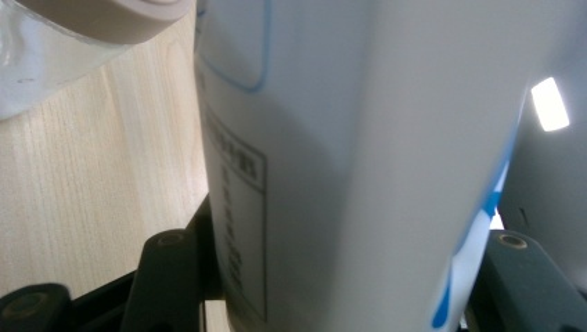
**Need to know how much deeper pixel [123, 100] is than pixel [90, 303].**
11.9 cm farther.

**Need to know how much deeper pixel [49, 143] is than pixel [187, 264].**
7.0 cm farther.

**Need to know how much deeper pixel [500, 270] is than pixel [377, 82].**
2.1 cm farther.

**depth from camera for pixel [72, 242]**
That's 13.3 cm.

